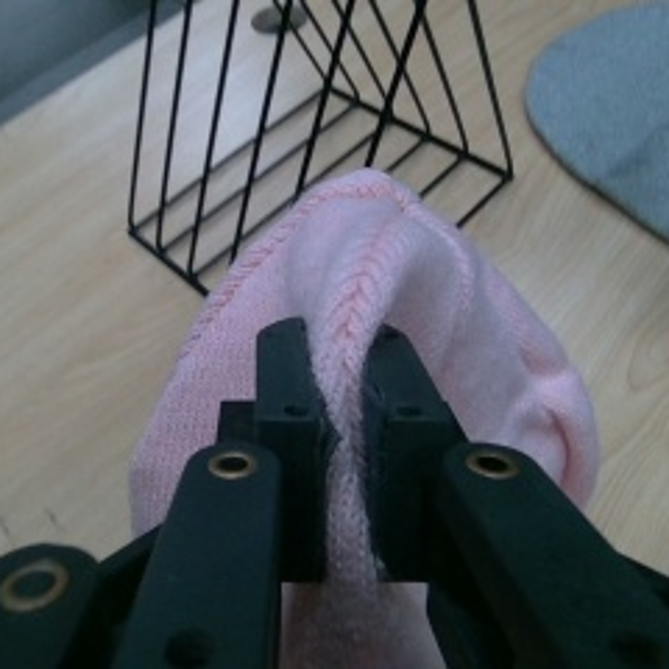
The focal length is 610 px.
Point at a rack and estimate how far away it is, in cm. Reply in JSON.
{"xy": [413, 132], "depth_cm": 41.1}
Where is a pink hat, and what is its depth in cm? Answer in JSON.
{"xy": [360, 263], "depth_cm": 10.4}
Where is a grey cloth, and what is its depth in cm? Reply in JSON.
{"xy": [664, 73], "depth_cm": 40.8}
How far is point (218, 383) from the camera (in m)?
0.149
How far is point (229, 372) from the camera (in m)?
0.148
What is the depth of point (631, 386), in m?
0.293
